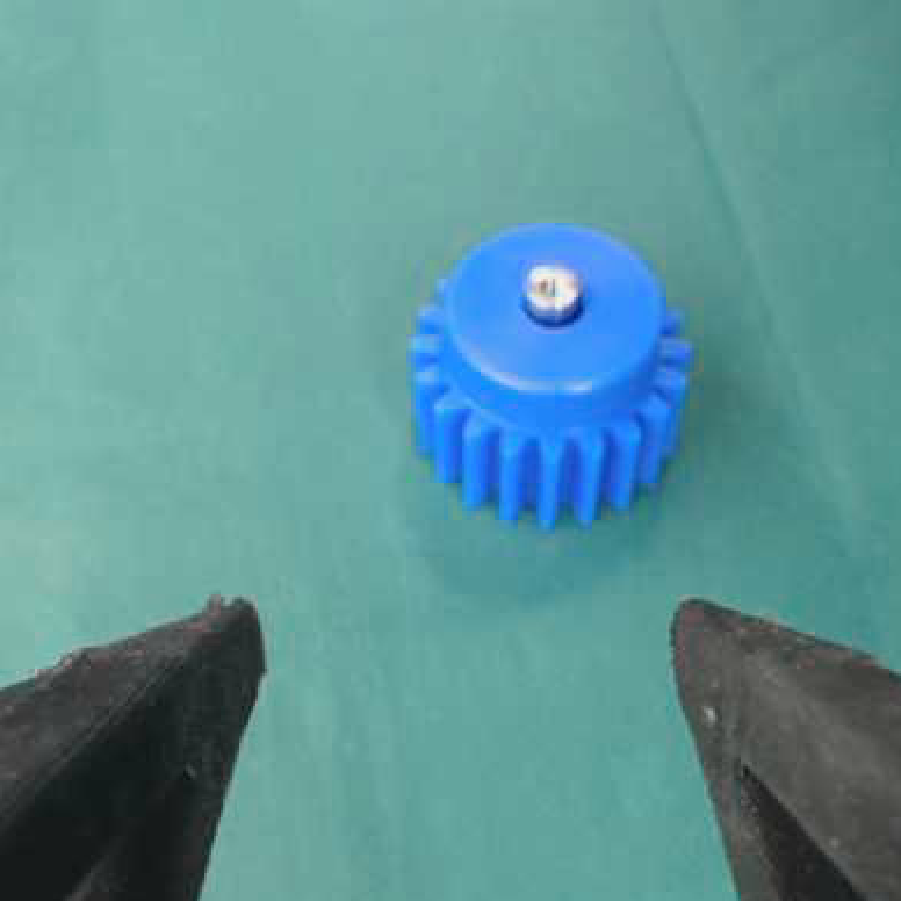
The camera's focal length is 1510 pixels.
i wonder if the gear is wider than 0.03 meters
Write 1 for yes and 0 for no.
1
